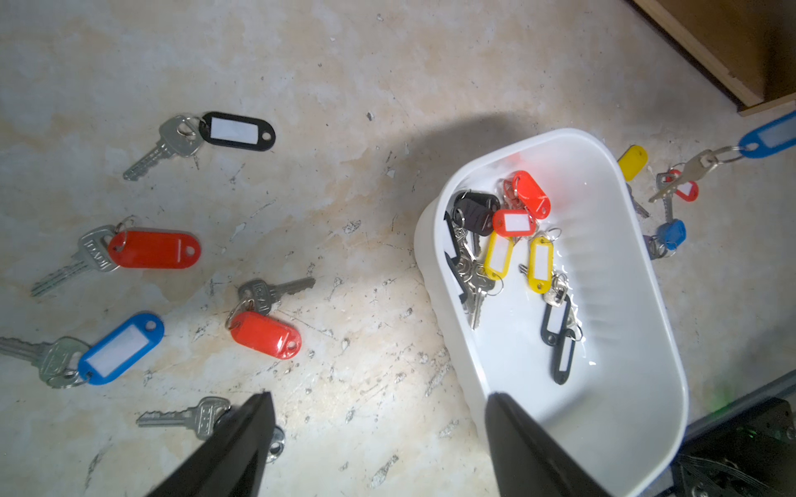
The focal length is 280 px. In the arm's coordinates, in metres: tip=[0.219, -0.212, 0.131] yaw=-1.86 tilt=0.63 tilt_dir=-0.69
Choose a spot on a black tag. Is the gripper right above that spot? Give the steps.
Black tag: pixel (236, 135)
Spot straight below the gripper: (346, 336)
Offset right in the image ≈ -0.079 m
Offset up in the image ≈ 0.135 m
Image right, in the arm's axes = (cos(yaw), sin(yaw)) = (cos(-1.86), sin(-1.86)) = (-0.285, -0.958)
Image up, in the arm's axes = (-sin(yaw), cos(yaw)) = (0.958, -0.285)
Move = offset right × image right + offset up × image up = -0.079 × (-0.285, -0.958) + 0.135 × (0.958, -0.285) = (0.152, 0.037) m
New position = tip + move = (0.219, -0.212) + (0.152, 0.037) = (0.371, -0.175) m
Length of the move = √(0.152² + 0.037²) = 0.156 m
Lined up (within 0.02 m)? 0.156 ≥ 0.02, so no
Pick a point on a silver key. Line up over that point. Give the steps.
Silver key: pixel (178, 142)
Spot straight below the gripper: (346, 336)
Offset right in the image ≈ -0.114 m
Offset up in the image ≈ 0.127 m
Image right, in the arm's axes = (cos(yaw), sin(yaw)) = (cos(-1.86), sin(-1.86)) = (-0.285, -0.958)
Image up, in the arm's axes = (-sin(yaw), cos(yaw)) = (0.958, -0.285)
Move = offset right × image right + offset up × image up = -0.114 × (-0.285, -0.958) + 0.127 × (0.958, -0.285) = (0.154, 0.073) m
New position = tip + move = (0.219, -0.212) + (0.154, 0.073) = (0.373, -0.139) m
Length of the move = √(0.154² + 0.073²) = 0.170 m
Lined up already (within 0.02 m)? 0.170 ≥ 0.02, so no
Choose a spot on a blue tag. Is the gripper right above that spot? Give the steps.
Blue tag: pixel (134, 338)
Spot straight below the gripper: (346, 336)
Offset right in the image ≈ -0.132 m
Offset up in the image ≈ 0.006 m
Image right, in the arm's axes = (cos(yaw), sin(yaw)) = (cos(-1.86), sin(-1.86)) = (-0.285, -0.958)
Image up, in the arm's axes = (-sin(yaw), cos(yaw)) = (0.958, -0.285)
Move = offset right × image right + offset up × image up = -0.132 × (-0.285, -0.958) + 0.006 × (0.958, -0.285) = (0.043, 0.125) m
New position = tip + move = (0.219, -0.212) + (0.043, 0.125) = (0.262, -0.087) m
Length of the move = √(0.043² + 0.125²) = 0.132 m
Lined up (within 0.02 m)? 0.132 ≥ 0.02, so no
